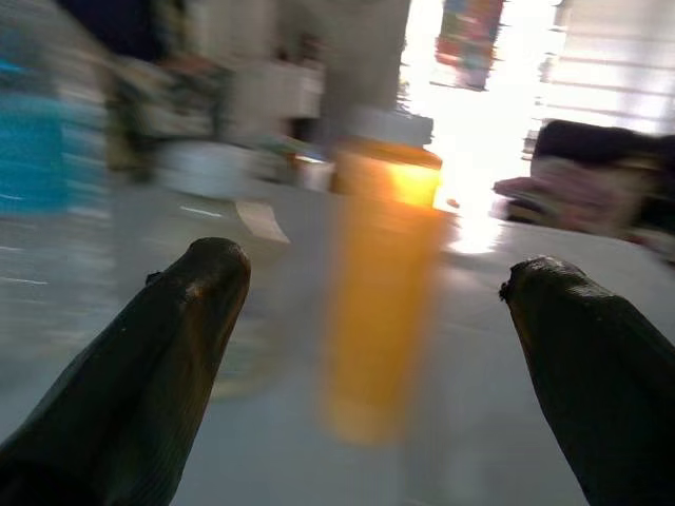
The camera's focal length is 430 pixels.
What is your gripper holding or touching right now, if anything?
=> My gripper isn't holding or touching anything.
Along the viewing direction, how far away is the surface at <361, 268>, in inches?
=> approx. 7.3 inches
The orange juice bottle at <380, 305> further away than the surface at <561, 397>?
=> yes
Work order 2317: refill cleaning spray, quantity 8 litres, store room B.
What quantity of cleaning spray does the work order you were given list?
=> The work order lists 8 litres of cleaning spray.
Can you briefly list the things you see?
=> Orange bottle-like object, pale tabletop, clear container with blue, pile of cloth, bright window
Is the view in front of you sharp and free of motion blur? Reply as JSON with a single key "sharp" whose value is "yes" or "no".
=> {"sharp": "no"}
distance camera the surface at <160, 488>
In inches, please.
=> approx. 2.6 inches
